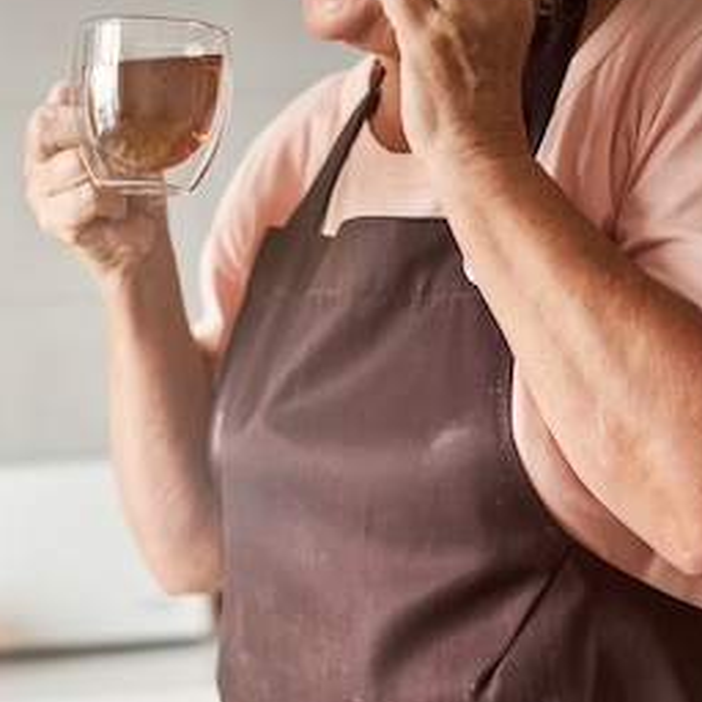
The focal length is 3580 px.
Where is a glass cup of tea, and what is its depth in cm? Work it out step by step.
Pixel: (149, 100)
Edges: (146, 190), (154, 17)
Apparent size = √((154 - 146)² + (190 - 17)²) = 173 px
Actual size ≈ 10.4 cm
Distance = focal length × actual size / apparent size = 3580 × 10.4 / 173 = 215.2 cm
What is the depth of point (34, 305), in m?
3.67
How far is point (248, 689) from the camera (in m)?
2.45
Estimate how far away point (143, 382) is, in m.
2.52
